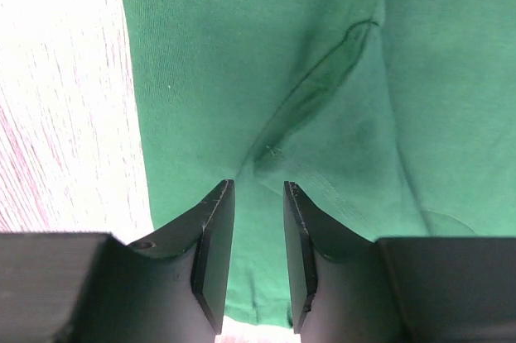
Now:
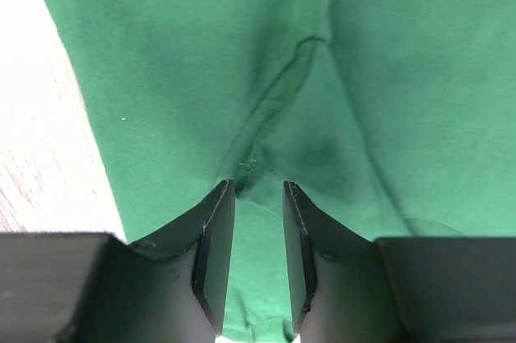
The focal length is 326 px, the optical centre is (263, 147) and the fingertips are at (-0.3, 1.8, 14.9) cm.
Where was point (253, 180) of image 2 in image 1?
[280, 163]
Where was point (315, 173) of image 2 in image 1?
[344, 158]
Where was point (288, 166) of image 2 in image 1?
[318, 150]
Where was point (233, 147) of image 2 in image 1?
[268, 127]
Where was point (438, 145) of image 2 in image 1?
[462, 140]
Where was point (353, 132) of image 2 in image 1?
[387, 119]
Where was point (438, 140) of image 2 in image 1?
[463, 135]
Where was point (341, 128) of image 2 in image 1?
[377, 114]
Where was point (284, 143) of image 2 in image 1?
[320, 124]
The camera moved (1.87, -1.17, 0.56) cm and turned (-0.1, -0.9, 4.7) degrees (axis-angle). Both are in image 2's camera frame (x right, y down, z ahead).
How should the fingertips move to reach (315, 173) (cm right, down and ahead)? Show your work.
In image 1: (344, 158)
Lens distortion: small
With the camera's turn undone = (344, 158) rotated by (0.1, 0.9, -4.7) degrees = (350, 151)
Shift in x = 350 - 315 = 35 px
Pixels from centre = 350 - 263 = 87 px
Depth = (focal length * move right - pixels from centre * move ahead) / shift = (326 * 1.87 - 87 * 0.56) / 35 = (609.62 - 48.72) / 35 = 560.9 / 35 = 16.0 cm
Right of the camera = (x - centre x) * depth / focal length = (315 - 263) * 16.0 / 326 = 2.6 cm
Down from the camera = (y - centre y) * depth / focal length = (173 - 147) * 16.0 / 326 = 1.3 cm
From the fingertips = (right, down, depth) - fingertips = (2.6, 1.3, 16.0) - (-0.3, 1.8, 14.9) = (2.9, -0.5, 1.1) cm
Between the fingers? maybe
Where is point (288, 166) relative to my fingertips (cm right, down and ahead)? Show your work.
In image 1: (318, 150)
Lens distortion: small
With the camera's turn undone = (318, 150) rotated by (0.1, 0.9, -4.7) degrees = (323, 145)
Shift in x = 323 - 288 = 35 px
Pixels from centre = 323 - 263 = 60 px
Depth = (focal length * move right - pixels from centre * move ahead) / shift = (326 * 1.87 - 60 * 0.56) / 35 = (609.62 - 33.6) / 35 = 576.02 / 35 = 16.5 cm
Right of the camera = (x - centre x) * depth / focal length = (288 - 263) * 16.5 / 326 = 1.3 cm
Down from the camera = (y - centre y) * depth / focal length = (166 - 147) * 16.5 / 326 = 1.0 cm
From the fingertips = (right, down, depth) - fingertips = (1.3, 1.0, 16.5) - (-0.3, 1.8, 14.9) = (1.6, -0.8, 1.6) cm
Between the fingers? no
